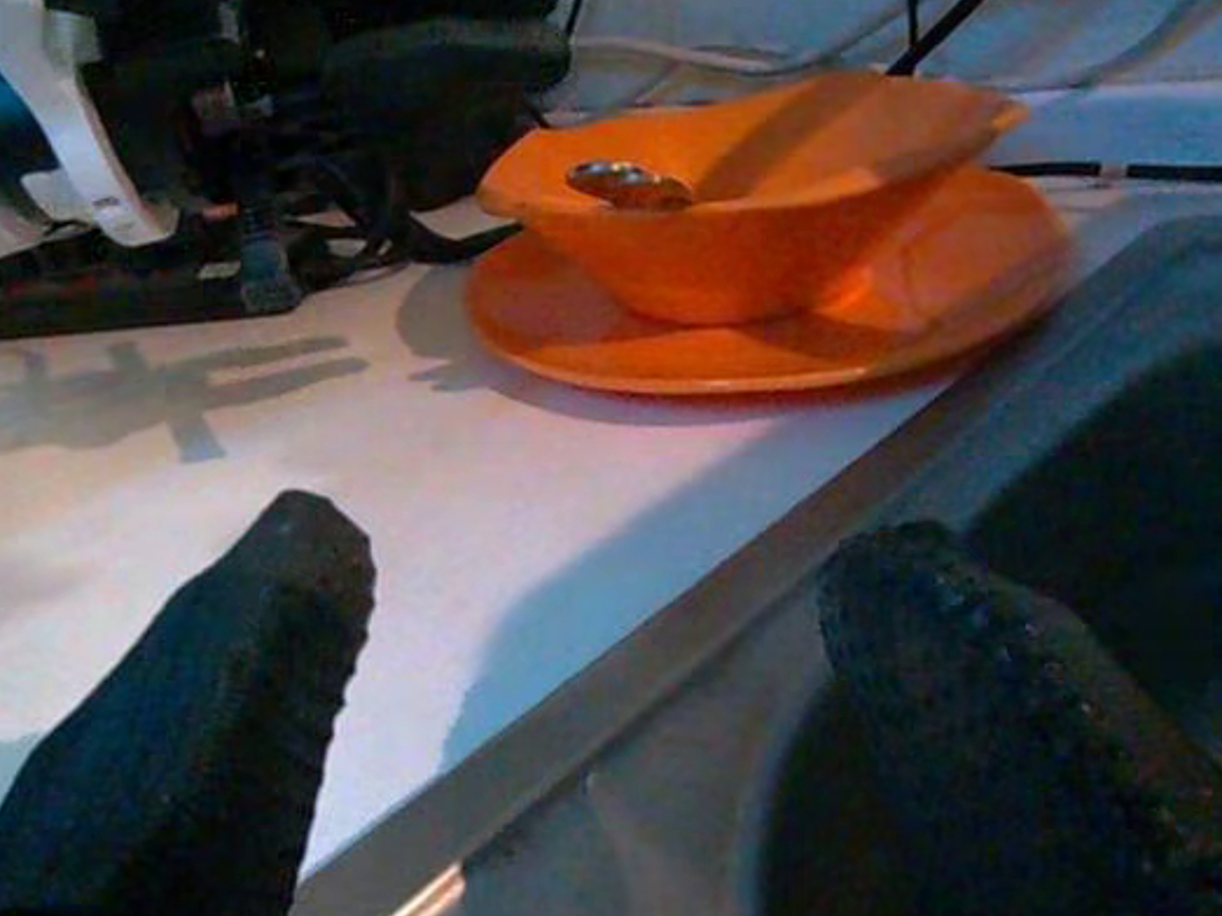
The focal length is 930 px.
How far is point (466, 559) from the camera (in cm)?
24.1
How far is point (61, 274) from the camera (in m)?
0.506
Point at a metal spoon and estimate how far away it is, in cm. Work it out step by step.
Pixel: (620, 181)
Opposite edges: (568, 180), (687, 189)
Apparent size = √((687 − 568)² + (189 − 180)²) = 119 px
Actual size ≈ 3.1 cm
Depth = focal length × actual size ÷ apparent size = 930 × 3.1 ÷ 119 = 24.2 cm
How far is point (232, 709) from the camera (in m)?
0.067
